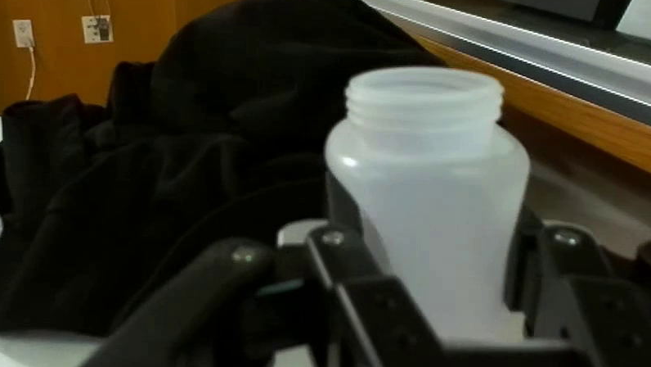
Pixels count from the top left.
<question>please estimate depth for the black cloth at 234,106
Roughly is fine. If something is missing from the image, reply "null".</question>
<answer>Roughly 417 mm.</answer>
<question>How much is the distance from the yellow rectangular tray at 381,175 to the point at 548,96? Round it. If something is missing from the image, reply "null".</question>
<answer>null</answer>
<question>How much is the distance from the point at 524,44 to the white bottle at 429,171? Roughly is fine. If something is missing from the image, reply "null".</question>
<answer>Straight line: 344 mm.</answer>
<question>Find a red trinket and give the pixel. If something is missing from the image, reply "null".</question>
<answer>null</answer>
